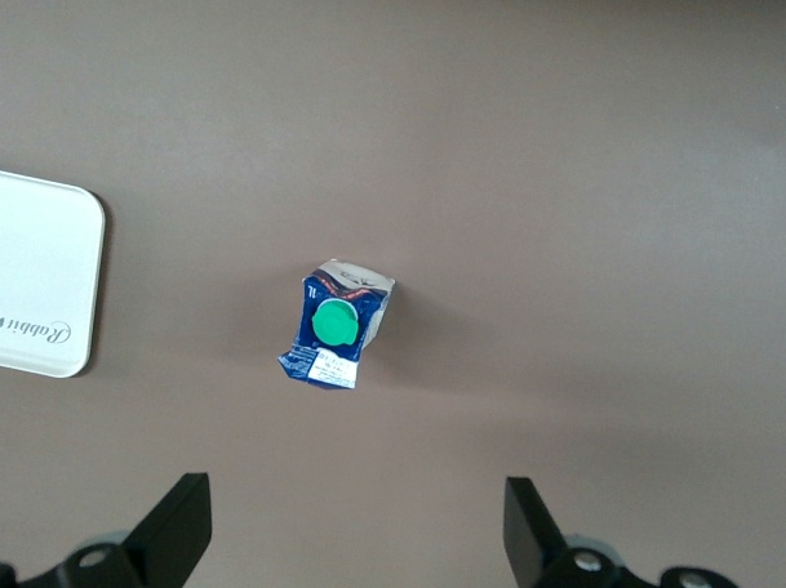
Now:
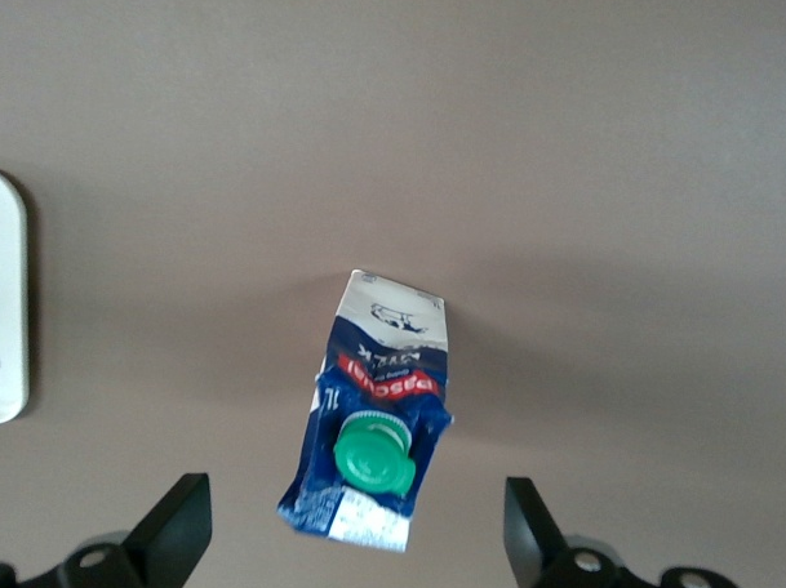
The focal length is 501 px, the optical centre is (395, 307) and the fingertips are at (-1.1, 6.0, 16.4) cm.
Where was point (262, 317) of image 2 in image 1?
[265, 293]
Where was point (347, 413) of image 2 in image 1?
[321, 301]
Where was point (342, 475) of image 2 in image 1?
[317, 336]
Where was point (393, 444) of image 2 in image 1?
[346, 312]
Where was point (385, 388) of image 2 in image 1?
[344, 296]
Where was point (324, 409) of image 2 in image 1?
[307, 299]
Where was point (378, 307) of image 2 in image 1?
[346, 273]
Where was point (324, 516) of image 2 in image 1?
[306, 366]
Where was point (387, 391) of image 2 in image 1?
[346, 298]
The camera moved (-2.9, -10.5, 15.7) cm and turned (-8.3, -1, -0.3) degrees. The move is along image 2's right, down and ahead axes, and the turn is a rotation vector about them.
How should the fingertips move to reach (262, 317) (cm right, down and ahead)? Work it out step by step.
In image 1: (265, 293)
Lens distortion: small
With the camera's turn undone = (265, 293) rotated by (8.3, 1, 0.3) degrees = (273, 219)
Disparity in y = 219 - 317 = -98 px
Pixels from centre = 219 - 307 = -88 px
Depth = (focal length * move down - pixels from centre * move ahead) / disparity = (501 * (-10.5) - (-88) * 15.7) / (-98) = (-5260.5 - (-1381.6)) / (-98) = -3878.9 / (-98) = 39.6 cm
Right of the camera = (x - centre x) * depth / focal length = (262 - 395) * 39.6 / 501 = -10.5 cm
Down from the camera = (y - centre y) * depth / focal length = (317 - 307) * 39.6 / 501 = 0.8 cm
From the fingertips = (right, down, depth) - fingertips = (-10.5, 0.8, 39.6) - (-1.1, 6.0, 16.4) = (-9.4, -5.2, 23.2) cm
Would closing now pinch that exact spot? no
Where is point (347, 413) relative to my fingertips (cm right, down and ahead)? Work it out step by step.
In image 1: (321, 301)
Lens distortion: small
With the camera's turn undone = (321, 301) rotated by (8.3, 1, 0.3) degrees = (329, 228)
Disparity in y = 228 - 413 = -185 px
Pixels from centre = 228 - 307 = -79 px
Depth = (focal length * move down - pixels from centre * move ahead) / disparity = (501 * (-10.5) - (-79) * 15.7) / (-185) = (-5260.5 - (-1240.3)) / (-185) = -4020.2 / (-185) = 21.7 cm
Right of the camera = (x - centre x) * depth / focal length = (347 - 395) * 21.7 / 501 = -2.1 cm
Down from the camera = (y - centre y) * depth / focal length = (413 - 307) * 21.7 / 501 = 4.6 cm
From the fingertips = (right, down, depth) - fingertips = (-2.1, 4.6, 21.7) - (-1.1, 6.0, 16.4) = (-1.0, -1.4, 5.3) cm
Would closing now pinch that exact spot? no
